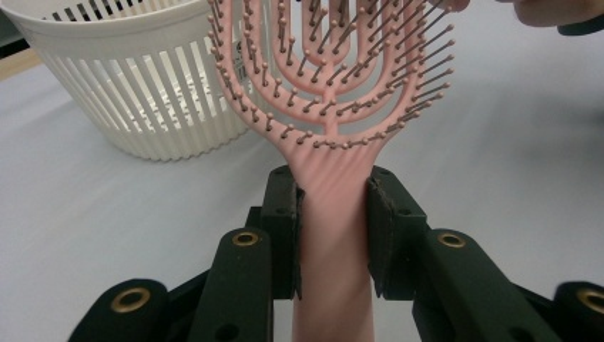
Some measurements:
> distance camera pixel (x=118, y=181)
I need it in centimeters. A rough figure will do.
about 21 cm
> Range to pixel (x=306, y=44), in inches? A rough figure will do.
about 3 in
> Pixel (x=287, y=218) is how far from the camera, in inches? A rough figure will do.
about 3 in
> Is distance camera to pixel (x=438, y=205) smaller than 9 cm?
no
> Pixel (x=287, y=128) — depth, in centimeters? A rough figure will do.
about 8 cm
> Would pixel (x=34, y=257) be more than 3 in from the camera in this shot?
yes
